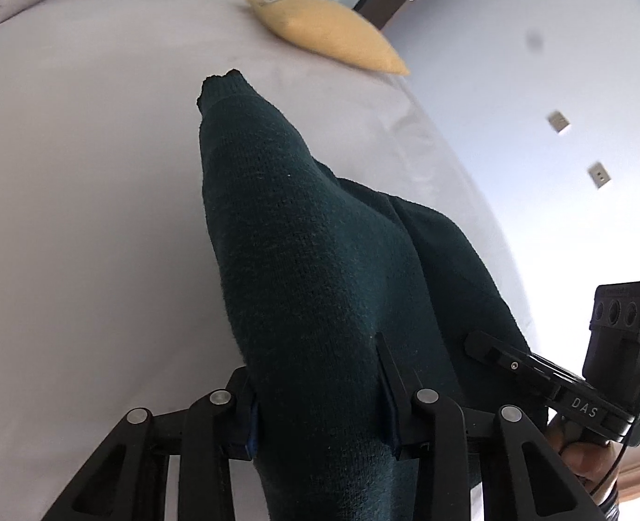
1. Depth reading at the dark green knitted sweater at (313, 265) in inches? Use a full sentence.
The camera sees the dark green knitted sweater at (313, 265) at a depth of 3.5 inches.
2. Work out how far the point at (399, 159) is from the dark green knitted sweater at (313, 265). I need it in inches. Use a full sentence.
The direct distance between the point at (399, 159) and the dark green knitted sweater at (313, 265) works out to 14.4 inches.
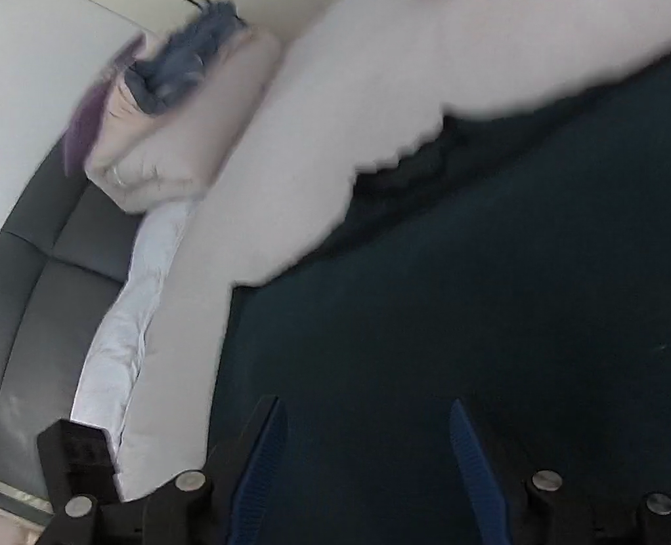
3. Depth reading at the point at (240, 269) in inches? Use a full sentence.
The camera sees the point at (240, 269) at a depth of 20.6 inches.
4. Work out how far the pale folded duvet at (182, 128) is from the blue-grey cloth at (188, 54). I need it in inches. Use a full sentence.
The direct distance between the pale folded duvet at (182, 128) and the blue-grey cloth at (188, 54) works out to 8.8 inches.
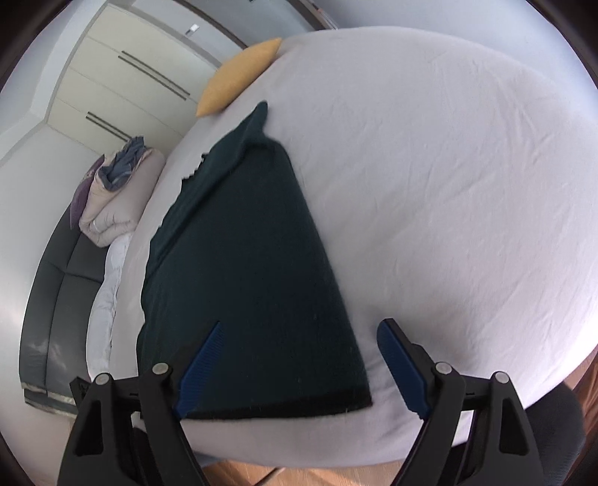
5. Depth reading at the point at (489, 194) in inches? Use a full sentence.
The camera sees the point at (489, 194) at a depth of 3.9 inches.
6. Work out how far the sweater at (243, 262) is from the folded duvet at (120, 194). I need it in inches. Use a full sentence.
The direct distance between the sweater at (243, 262) and the folded duvet at (120, 194) works out to 52.4 inches.
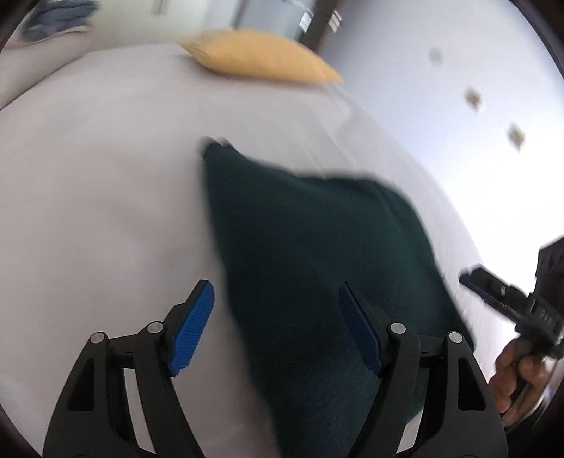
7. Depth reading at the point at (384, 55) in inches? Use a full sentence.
The camera sees the point at (384, 55) at a depth of 48.8 inches.
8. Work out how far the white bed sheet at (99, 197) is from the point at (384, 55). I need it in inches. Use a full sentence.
The direct distance between the white bed sheet at (99, 197) and the point at (384, 55) works out to 82.4 inches.
